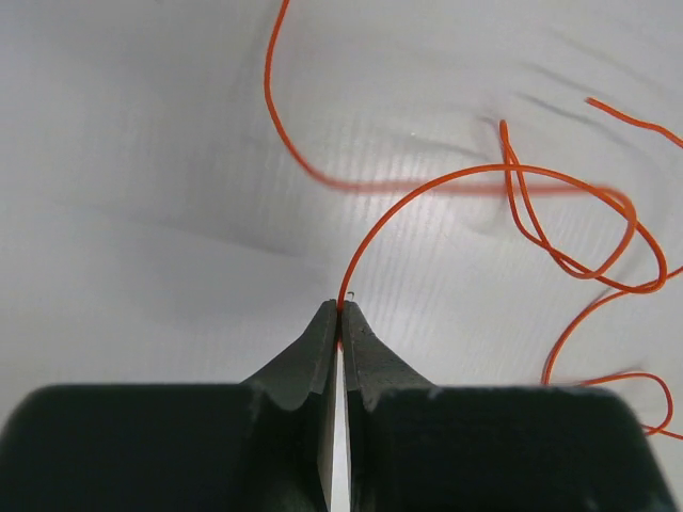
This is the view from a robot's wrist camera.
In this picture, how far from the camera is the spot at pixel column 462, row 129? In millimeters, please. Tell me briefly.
Maybe 154 millimetres.
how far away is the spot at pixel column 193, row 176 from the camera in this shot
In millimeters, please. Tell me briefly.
Estimated at 146 millimetres.
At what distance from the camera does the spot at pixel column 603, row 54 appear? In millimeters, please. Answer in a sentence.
It's roughly 154 millimetres from the lens.
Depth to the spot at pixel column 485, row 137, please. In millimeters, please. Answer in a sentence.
It's 156 millimetres away.
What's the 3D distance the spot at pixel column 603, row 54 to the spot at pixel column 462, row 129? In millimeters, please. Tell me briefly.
About 60 millimetres apart.
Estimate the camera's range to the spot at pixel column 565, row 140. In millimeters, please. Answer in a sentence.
Its depth is about 161 millimetres.
